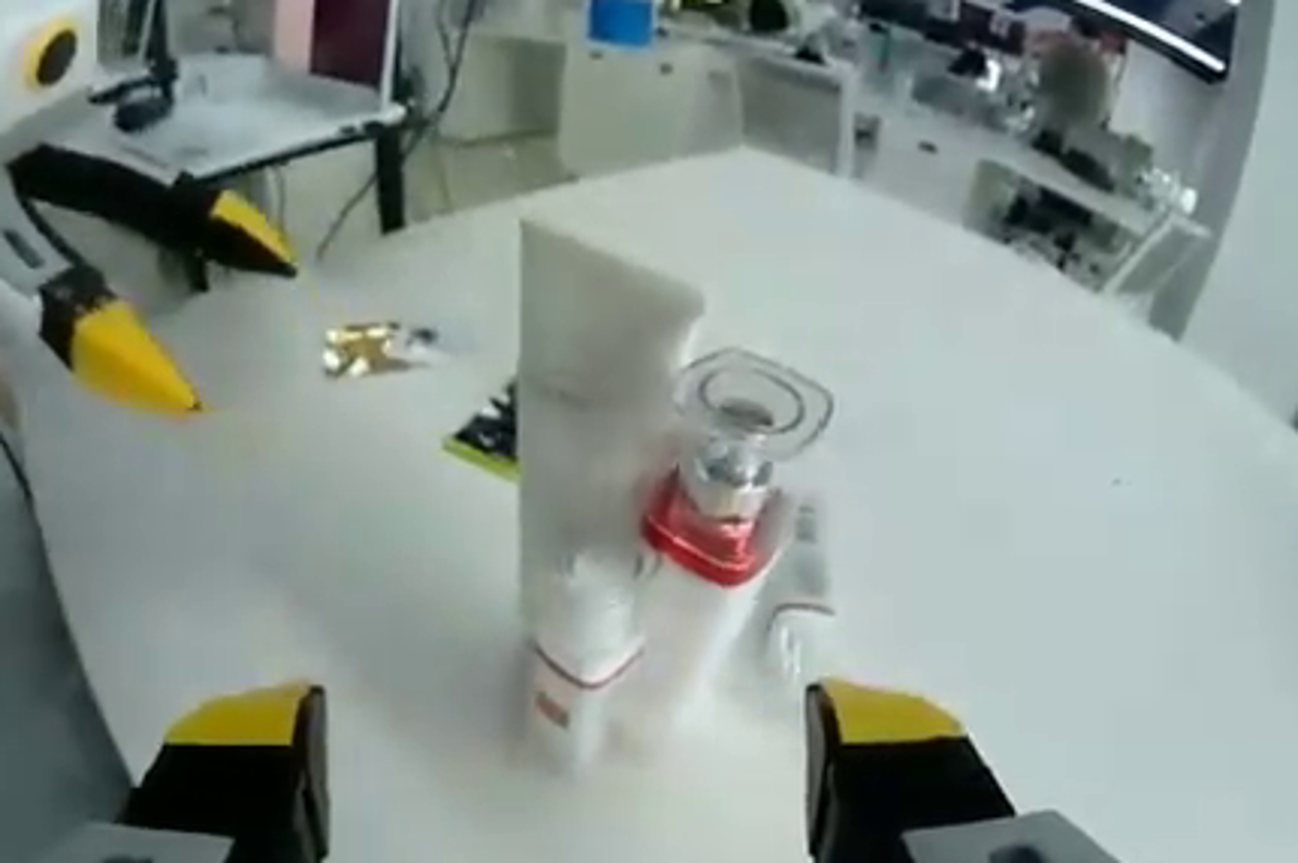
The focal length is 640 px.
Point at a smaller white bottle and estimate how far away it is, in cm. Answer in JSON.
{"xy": [584, 632], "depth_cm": 17.3}
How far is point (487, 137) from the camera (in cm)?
348.4
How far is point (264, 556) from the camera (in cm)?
30.2
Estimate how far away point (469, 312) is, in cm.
51.4
